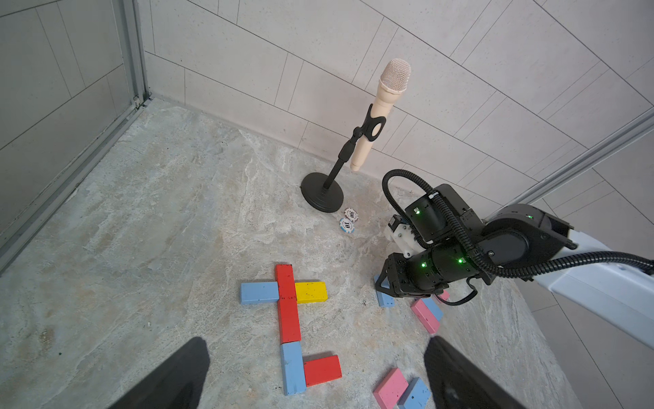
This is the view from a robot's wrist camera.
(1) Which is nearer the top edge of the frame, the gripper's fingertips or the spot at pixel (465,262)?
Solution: the spot at pixel (465,262)
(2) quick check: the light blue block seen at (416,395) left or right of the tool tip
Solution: right
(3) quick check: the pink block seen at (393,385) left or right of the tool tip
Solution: right
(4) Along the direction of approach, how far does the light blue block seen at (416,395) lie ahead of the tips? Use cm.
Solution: 14.9
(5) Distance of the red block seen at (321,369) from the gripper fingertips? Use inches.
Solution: 11.6
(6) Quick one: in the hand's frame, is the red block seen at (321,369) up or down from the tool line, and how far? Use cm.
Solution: down 25.8
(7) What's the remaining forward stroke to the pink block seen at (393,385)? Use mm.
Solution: 151
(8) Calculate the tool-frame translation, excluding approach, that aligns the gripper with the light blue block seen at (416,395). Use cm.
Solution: right 16.6 / down 33.6
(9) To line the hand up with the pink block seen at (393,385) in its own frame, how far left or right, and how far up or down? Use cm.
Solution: right 12.5 / down 31.3
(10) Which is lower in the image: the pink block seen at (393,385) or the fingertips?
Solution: the pink block seen at (393,385)
